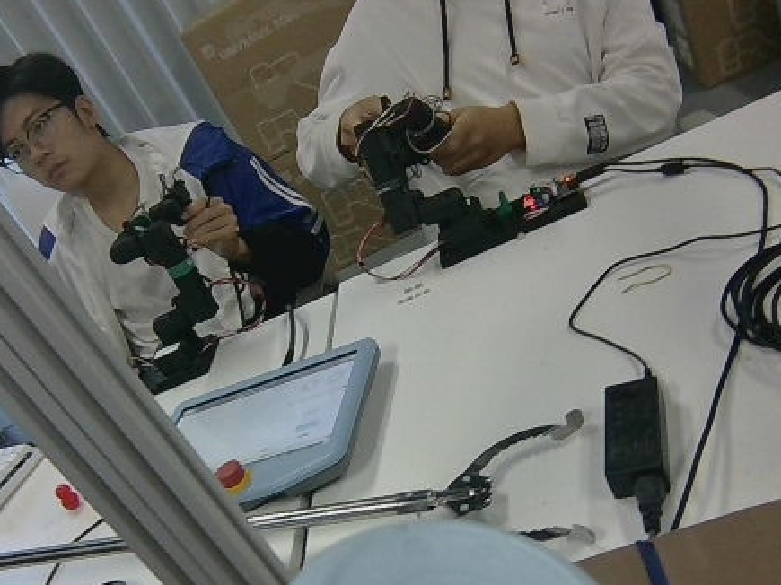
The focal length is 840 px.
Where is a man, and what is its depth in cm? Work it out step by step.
Pixel: (541, 47)
Opposite edges: (322, 77), (677, 77)
Apparent size = 677 - 322 = 355 px
Real size ≈ 59.4 cm
Distance from the camera = focal length * real size / apparent size = 840 * 59.4 / 355 = 140.6 cm
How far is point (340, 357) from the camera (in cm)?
97.0
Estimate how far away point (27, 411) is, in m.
0.44
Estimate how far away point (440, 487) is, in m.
0.77
